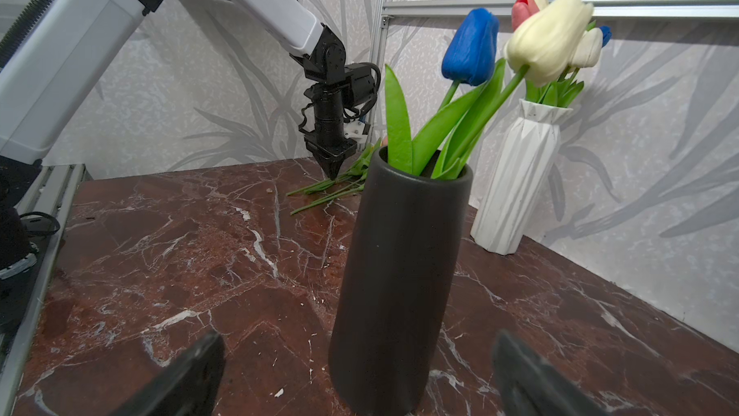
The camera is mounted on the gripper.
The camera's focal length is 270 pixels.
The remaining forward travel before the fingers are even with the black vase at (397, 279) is 7.9 cm.
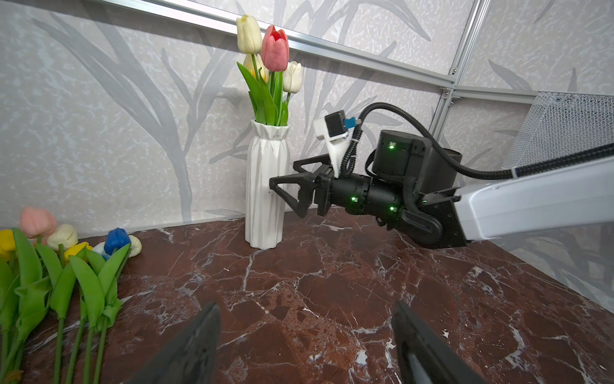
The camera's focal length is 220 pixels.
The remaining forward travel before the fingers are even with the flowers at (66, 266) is 17.7 cm.
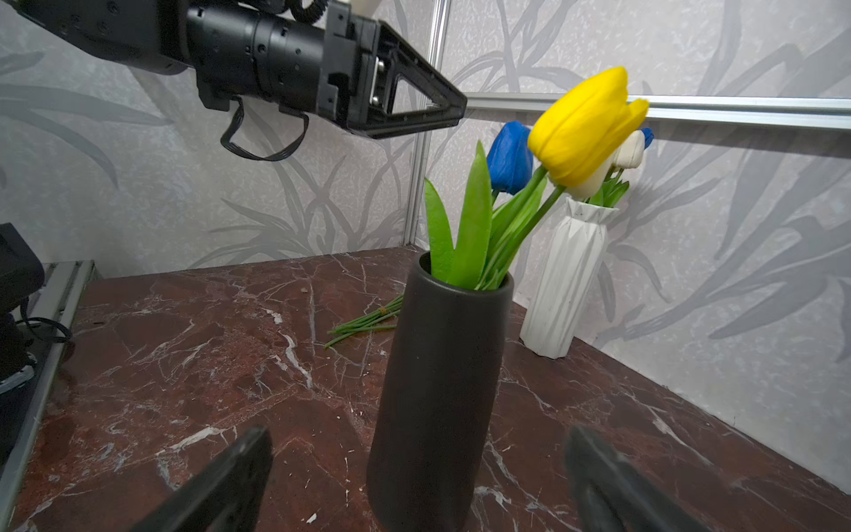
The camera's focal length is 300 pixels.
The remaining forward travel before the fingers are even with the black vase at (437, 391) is 8.0 cm.
